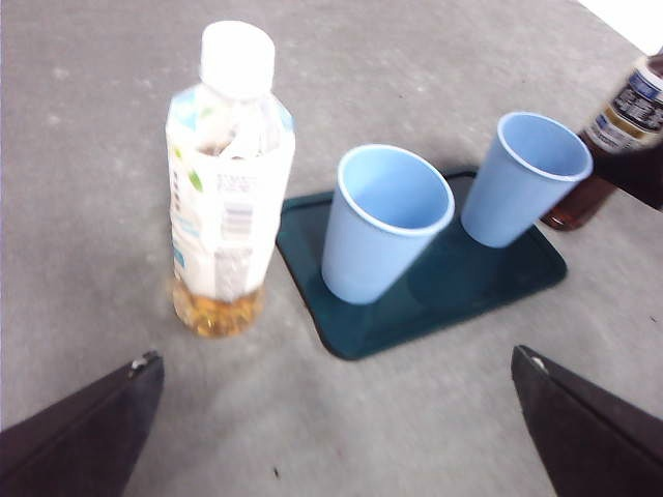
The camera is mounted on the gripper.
If the items were listed from top to bottom as they appear in the image, would the cup come after the dark bottle near (x=629, y=124)?
(1) yes (2) no
1
From the camera's viewpoint, would 'go left of the dark bottle near (x=629, y=124)' be a good hint for finding the cup?
(1) yes (2) no
1
Picture this frame reflected across its vertical center line. On which side of the cup, left or right, does the dark bottle near (x=629, y=124) land?
(1) right (2) left
2
